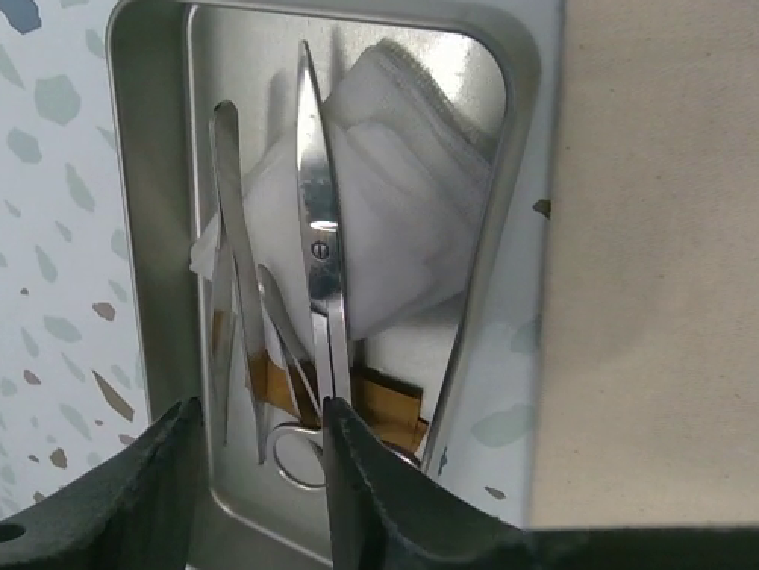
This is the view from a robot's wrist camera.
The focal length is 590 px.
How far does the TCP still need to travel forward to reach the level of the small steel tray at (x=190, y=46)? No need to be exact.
7 centimetres

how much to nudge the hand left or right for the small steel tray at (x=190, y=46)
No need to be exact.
2 centimetres left

